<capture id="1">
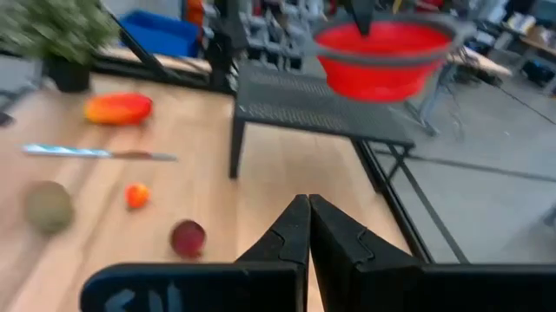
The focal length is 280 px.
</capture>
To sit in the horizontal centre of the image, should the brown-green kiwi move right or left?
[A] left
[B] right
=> B
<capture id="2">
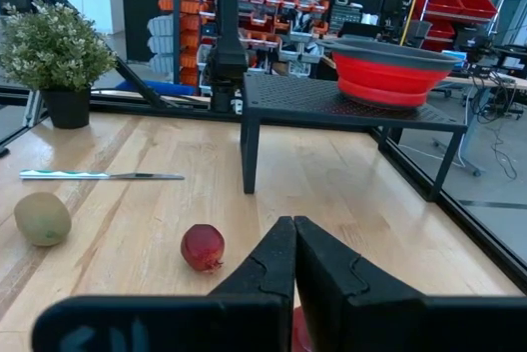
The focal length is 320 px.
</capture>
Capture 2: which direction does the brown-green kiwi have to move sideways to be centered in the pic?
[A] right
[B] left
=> A
